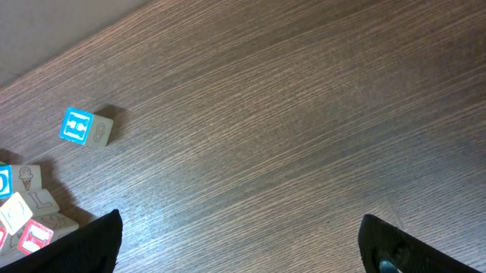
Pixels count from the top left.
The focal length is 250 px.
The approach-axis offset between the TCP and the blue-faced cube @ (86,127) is 13.8 centimeters.
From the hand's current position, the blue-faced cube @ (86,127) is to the left.
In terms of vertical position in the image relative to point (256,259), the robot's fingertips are further up.
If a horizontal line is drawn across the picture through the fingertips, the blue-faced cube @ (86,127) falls above it.
